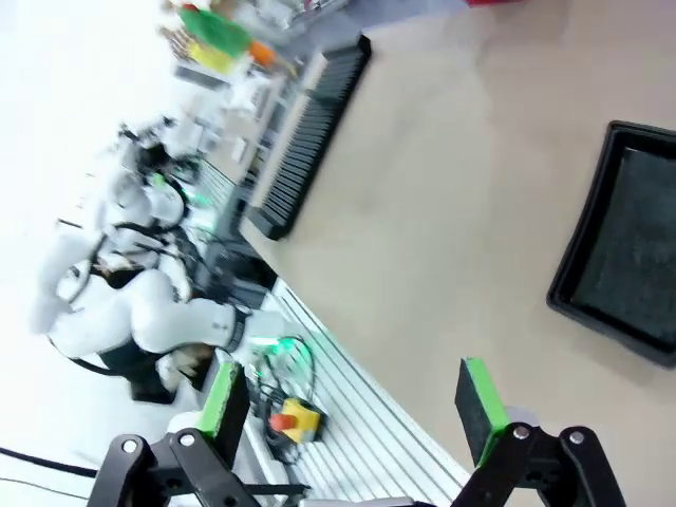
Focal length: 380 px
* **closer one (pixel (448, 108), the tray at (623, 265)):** tray at (623, 265)
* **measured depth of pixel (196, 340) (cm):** 89
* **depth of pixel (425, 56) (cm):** 59
